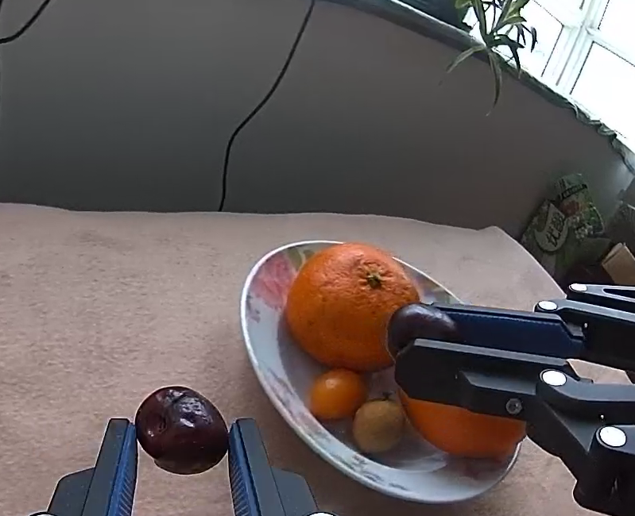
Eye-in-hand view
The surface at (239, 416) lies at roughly 219 mm from the camera.
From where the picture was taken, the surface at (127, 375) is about 209 mm away.
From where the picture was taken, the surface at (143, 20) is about 360 mm away.
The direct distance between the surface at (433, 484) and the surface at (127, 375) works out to 152 mm.
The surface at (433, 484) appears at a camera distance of 204 mm.
